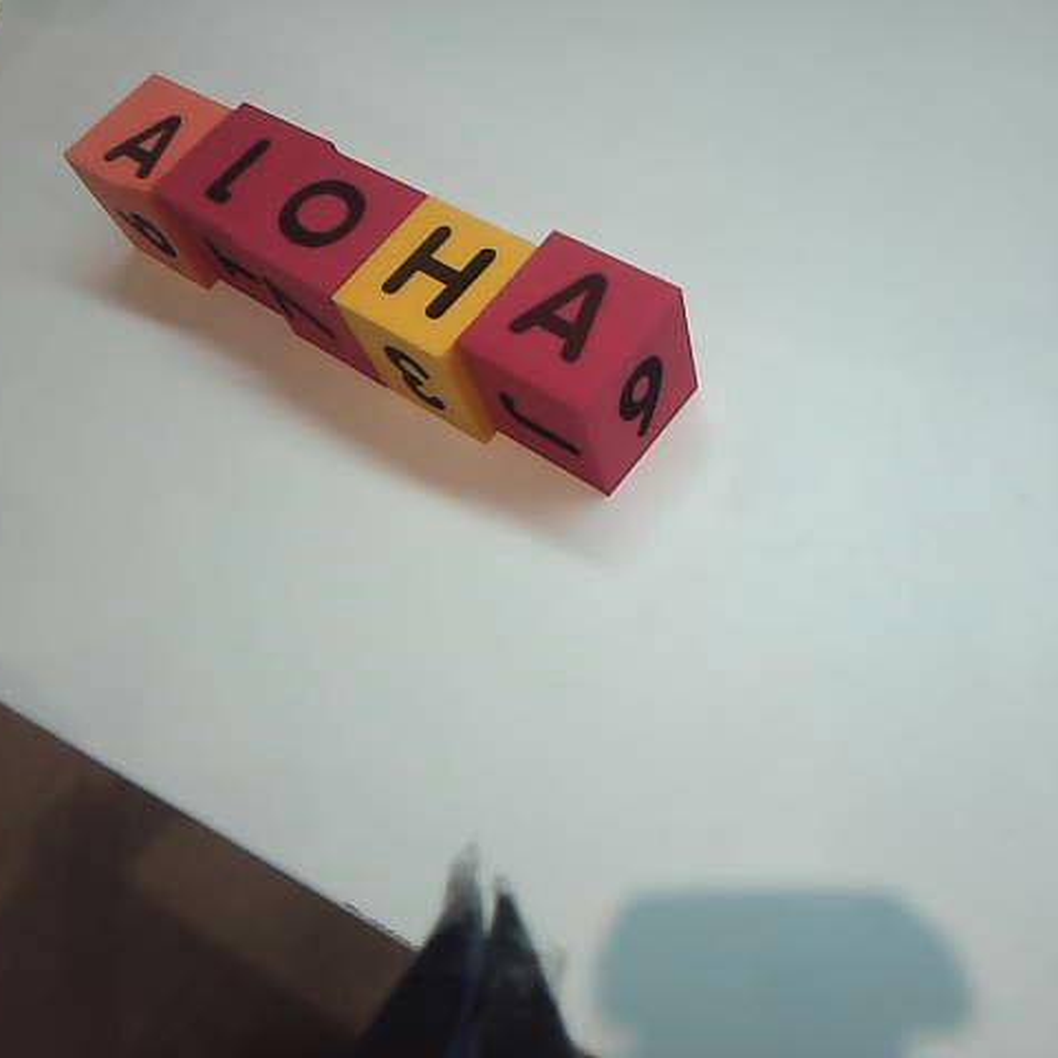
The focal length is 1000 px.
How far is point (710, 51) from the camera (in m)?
0.417
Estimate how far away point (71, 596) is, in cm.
35.1
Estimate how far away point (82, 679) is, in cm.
33.4
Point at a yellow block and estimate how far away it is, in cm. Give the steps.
Pixel: (441, 265)
Opposite edges: (399, 392), (484, 220)
Apparent span = √((484 - 399)² + (392 - 220)²) = 192 px
Physical span ≈ 6.7 cm
Distance from the camera = focal length × physical span / apparent span = 1000 × 6.7 / 192 = 34.9 cm
